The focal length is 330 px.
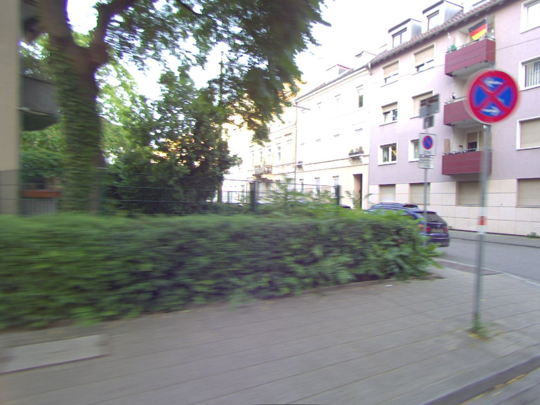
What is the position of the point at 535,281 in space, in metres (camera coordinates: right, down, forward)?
(5.57, 1.59, 6.63)

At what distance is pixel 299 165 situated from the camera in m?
33.9

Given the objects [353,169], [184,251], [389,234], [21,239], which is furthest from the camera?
[353,169]

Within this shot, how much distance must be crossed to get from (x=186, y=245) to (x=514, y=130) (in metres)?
18.1

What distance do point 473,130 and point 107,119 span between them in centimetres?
4359

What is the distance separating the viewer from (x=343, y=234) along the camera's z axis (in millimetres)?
5434

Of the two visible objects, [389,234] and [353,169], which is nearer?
[389,234]

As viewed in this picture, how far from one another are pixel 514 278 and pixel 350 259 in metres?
3.91

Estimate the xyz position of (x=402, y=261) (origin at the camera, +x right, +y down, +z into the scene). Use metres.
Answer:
(2.47, 1.06, 6.03)

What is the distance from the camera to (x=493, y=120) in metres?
3.59

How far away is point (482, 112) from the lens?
359 cm

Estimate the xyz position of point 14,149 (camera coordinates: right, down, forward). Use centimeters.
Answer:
(-626, -125, 859)

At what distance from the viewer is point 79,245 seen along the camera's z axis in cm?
370

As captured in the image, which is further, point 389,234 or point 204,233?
point 389,234

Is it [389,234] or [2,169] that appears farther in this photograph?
[2,169]

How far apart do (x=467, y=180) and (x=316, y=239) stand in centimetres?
1679

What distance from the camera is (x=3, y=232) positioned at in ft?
11.3

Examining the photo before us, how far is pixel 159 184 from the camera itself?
16152 mm

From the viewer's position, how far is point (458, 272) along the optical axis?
6826mm

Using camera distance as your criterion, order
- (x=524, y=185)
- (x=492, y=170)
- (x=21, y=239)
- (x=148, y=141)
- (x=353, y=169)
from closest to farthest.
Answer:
(x=21, y=239) → (x=148, y=141) → (x=524, y=185) → (x=492, y=170) → (x=353, y=169)

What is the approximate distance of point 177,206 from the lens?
16226mm

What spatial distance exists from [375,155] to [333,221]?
2022 cm

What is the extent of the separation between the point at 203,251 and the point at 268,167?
3559 centimetres
